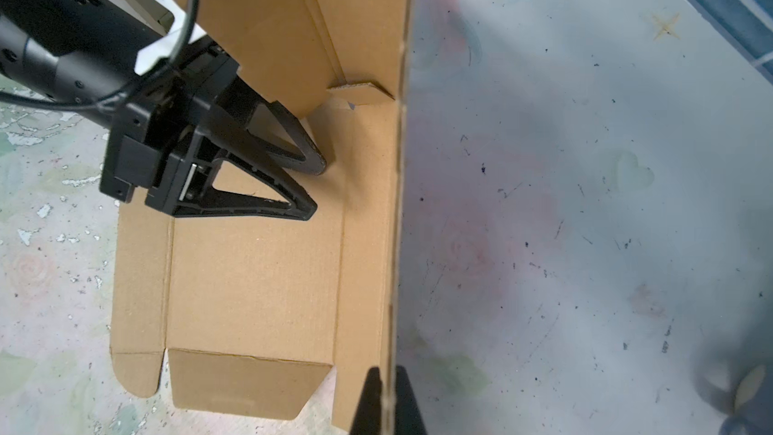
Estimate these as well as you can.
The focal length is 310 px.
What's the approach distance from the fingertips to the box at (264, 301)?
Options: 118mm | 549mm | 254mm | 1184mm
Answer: 118mm
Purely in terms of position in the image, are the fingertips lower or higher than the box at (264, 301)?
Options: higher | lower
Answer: lower
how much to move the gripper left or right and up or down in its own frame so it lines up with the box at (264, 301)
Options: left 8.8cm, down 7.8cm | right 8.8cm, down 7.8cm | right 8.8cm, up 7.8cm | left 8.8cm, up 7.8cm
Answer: left 8.8cm, down 7.8cm
